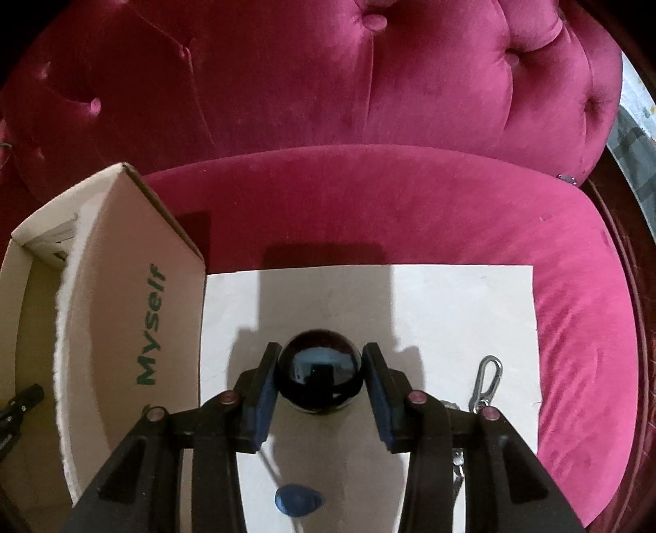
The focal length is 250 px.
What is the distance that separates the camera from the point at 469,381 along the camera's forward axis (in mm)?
148

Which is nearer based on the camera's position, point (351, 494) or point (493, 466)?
point (493, 466)

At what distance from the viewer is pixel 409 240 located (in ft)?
0.627

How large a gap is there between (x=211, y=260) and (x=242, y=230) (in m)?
0.037

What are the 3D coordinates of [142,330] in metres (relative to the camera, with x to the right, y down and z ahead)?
(-0.092, 0.024, 0.103)

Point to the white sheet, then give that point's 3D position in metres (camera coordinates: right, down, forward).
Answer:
(451, 311), at (0.091, 0.020, 0.164)

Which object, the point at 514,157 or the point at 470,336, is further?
the point at 514,157

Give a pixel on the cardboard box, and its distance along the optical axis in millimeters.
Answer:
(135, 295), 100 millimeters

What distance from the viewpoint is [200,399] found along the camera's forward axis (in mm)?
151

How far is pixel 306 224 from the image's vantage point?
20.1 cm

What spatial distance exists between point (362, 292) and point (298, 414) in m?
0.092

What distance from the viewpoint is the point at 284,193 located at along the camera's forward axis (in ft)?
0.715

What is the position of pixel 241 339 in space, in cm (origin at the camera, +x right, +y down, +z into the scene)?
(-5.7, 3.9, 16.6)

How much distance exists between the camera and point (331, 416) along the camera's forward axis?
0.147 m

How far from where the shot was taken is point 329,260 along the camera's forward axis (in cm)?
18.7

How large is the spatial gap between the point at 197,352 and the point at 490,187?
316 mm

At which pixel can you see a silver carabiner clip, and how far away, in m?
(487,383), 0.145 m

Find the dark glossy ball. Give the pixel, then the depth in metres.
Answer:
(320,375), 0.095 metres

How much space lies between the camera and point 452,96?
0.194m

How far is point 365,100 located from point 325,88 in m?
0.044

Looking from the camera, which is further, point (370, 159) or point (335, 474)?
point (370, 159)
